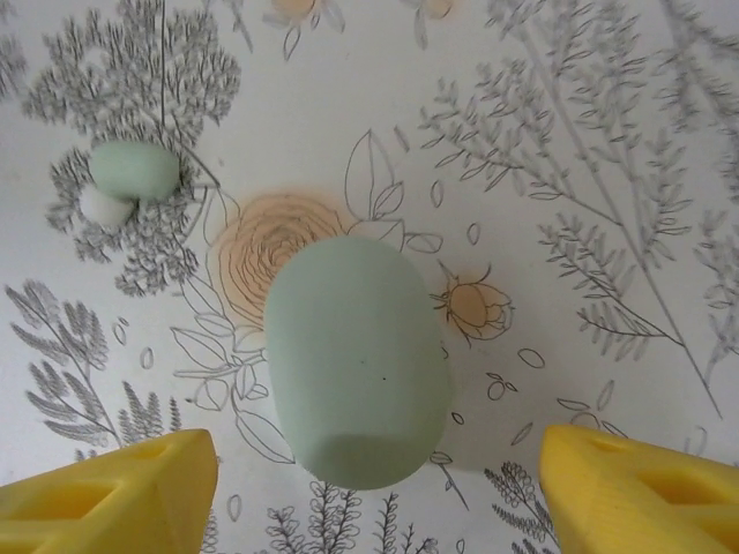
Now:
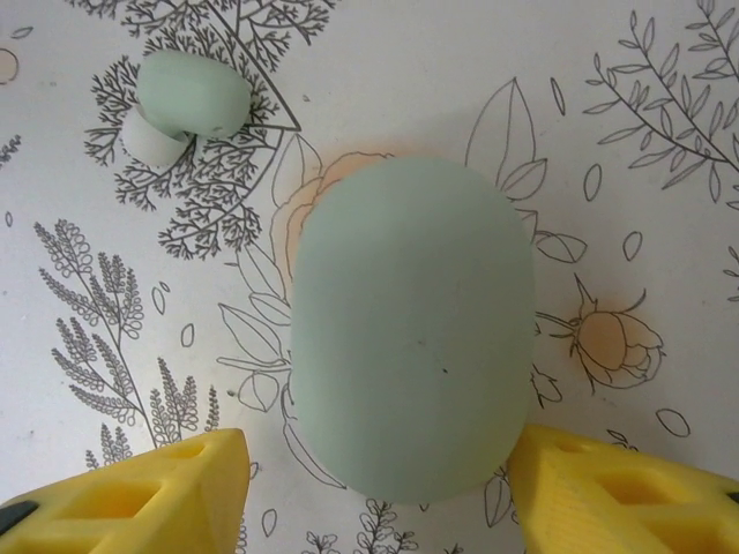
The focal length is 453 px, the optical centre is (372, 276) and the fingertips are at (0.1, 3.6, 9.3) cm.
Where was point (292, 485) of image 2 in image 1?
[250, 469]
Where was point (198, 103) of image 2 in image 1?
[139, 176]
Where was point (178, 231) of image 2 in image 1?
[131, 276]
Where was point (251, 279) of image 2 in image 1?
[195, 304]
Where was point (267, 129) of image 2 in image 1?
[194, 189]
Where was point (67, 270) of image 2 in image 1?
[38, 322]
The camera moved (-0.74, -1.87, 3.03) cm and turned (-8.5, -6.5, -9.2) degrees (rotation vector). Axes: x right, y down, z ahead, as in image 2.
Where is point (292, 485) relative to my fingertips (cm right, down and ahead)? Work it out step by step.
Match in image 1: (250, 469)
Lens distortion: small
Corrected for the turn = (250, 469) rotated by (8.5, 6.5, 9.2) degrees = (286, 374)
Disparity in y = 374 - 485 = -111 px
Pixels from centre = 374 - 276 = 98 px
Depth = (focal length * move down - pixels from centre * move ahead) / disparity = (453 * (-1.87) - 98 * 3.03) / (-111) = (-847.11 - 296.94) / (-111) = -1144.05 / (-111) = 10.3 cm
Right of the camera = (x - centre x) * depth / focal length = (292 - 372) * 10.3 / 453 = -1.8 cm
Down from the camera = (y - centre y) * depth / focal length = (485 - 276) * 10.3 / 453 = 4.8 cm
Offset = (right, down, depth) - fingertips = (-1.8, 4.8, 10.3) - (0.1, 3.6, 9.3) = (-1.9, 1.2, 1.0) cm
Would the fingertips close on that exact spot? maybe
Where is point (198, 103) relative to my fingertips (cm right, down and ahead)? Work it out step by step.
Match in image 1: (139, 176)
Lens distortion: small
Corrected for the turn = (139, 176) rotated by (8.5, 6.5, 9.2) degrees = (215, 77)
Disparity in y = 77 - 103 = -26 px
Pixels from centre = 77 - 276 = -199 px
Depth = (focal length * move down - pixels from centre * move ahead) / disparity = (453 * (-1.87) - (-199) * 3.03) / (-26) = (-847.11 - (-602.97)) / (-26) = -244.14 / (-26) = 9.4 cm
Right of the camera = (x - centre x) * depth / focal length = (198 - 372) * 9.4 / 453 = -3.6 cm
Down from the camera = (y - centre y) * depth / focal length = (103 - 276) * 9.4 / 453 = -3.6 cm
Offset = (right, down, depth) - fingertips = (-3.6, -3.6, 9.4) - (0.1, 3.6, 9.3) = (-3.7, -7.2, 0.1) cm
Would the fingertips close on that exact spot? no
